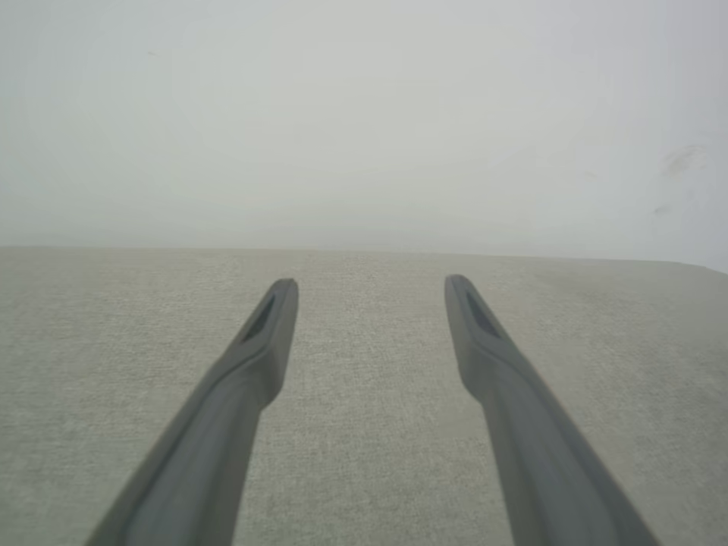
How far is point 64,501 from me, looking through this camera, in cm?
It's about 17.3cm away.

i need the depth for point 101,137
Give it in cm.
Roughly 46.9cm from the viewpoint.

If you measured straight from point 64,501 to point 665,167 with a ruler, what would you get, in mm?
It comes to 872mm.

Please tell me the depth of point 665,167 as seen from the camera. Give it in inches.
Its depth is about 24.6in.

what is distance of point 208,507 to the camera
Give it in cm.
Around 5.8cm.

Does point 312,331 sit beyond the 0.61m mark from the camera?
Nope.

